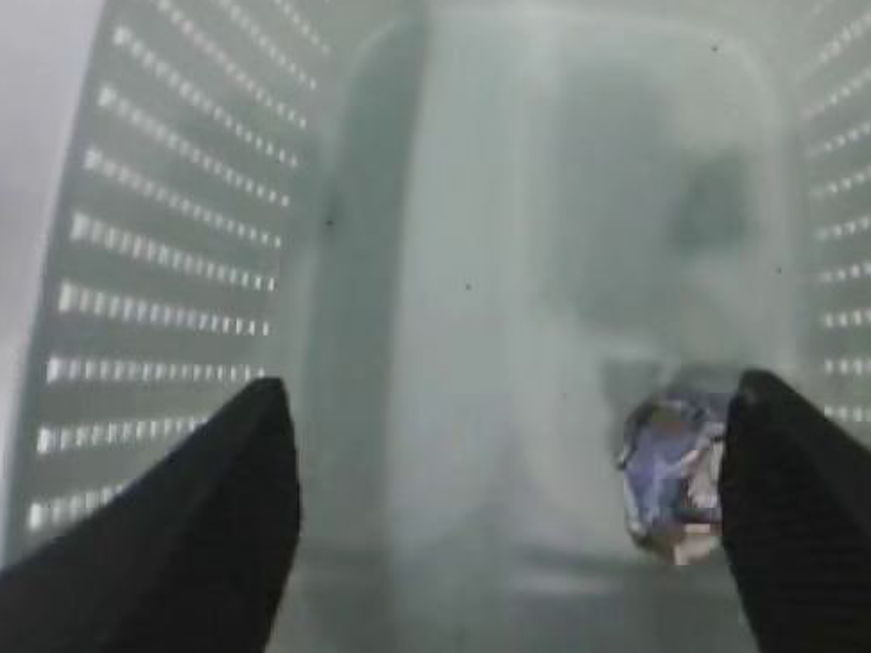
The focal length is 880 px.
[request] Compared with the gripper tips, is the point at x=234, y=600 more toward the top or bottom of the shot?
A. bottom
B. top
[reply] A.
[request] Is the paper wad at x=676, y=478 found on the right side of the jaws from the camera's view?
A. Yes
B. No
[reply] A.
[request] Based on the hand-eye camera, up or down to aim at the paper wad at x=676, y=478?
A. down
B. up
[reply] A.
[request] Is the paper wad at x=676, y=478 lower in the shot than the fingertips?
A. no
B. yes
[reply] B.
